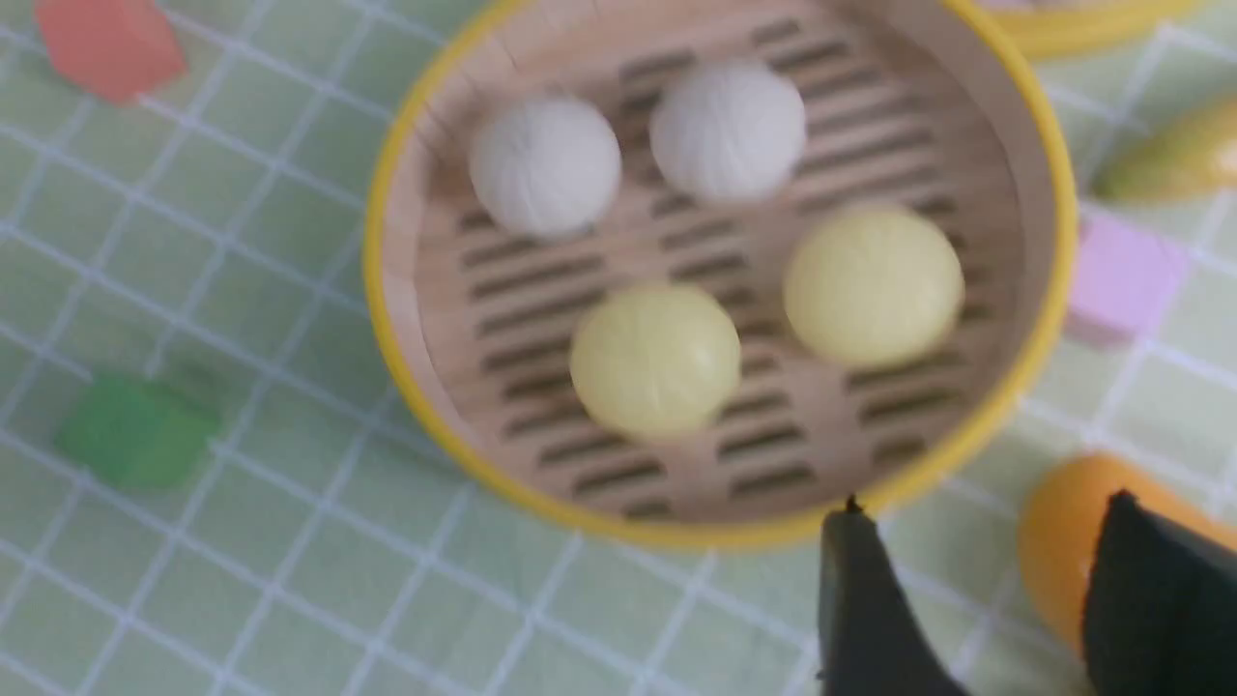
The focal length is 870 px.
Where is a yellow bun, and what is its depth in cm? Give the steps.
Position in the image: (654, 344)
Edge pixels: (570, 361), (740, 361)
Apparent size = 740 - 570 = 170 px
Actual size ≈ 5.8 cm
Distance = focal length * actual size / apparent size = 870 * 5.8 / 170 = 29.7 cm
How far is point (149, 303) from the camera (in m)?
0.39
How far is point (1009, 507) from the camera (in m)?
0.30
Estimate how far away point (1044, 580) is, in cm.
28.6
